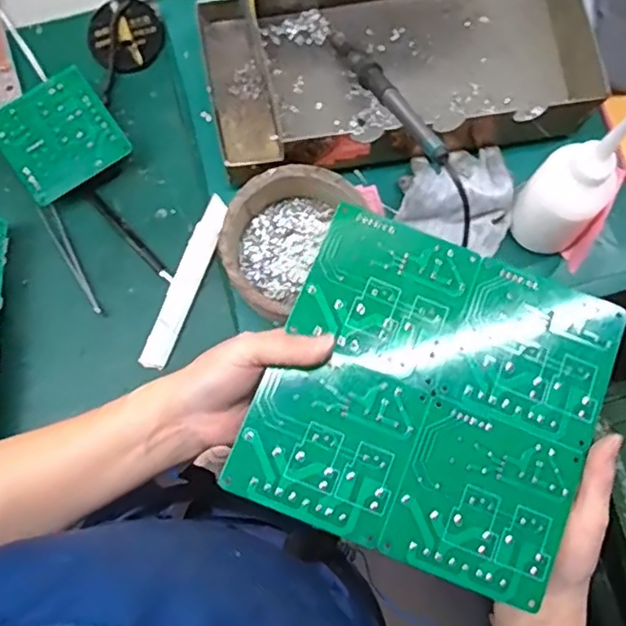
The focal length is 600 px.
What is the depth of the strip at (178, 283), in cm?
51.5
